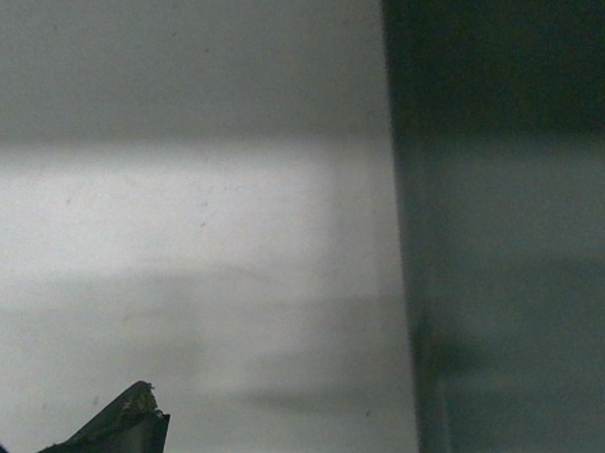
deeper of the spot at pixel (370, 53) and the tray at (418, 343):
the spot at pixel (370, 53)
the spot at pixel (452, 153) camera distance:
15.0 cm
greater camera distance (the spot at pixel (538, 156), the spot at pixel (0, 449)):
the spot at pixel (538, 156)
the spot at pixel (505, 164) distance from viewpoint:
14.9 cm
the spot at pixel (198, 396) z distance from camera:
13.5 cm
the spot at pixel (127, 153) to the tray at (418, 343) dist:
9.1 cm
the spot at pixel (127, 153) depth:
15.2 cm
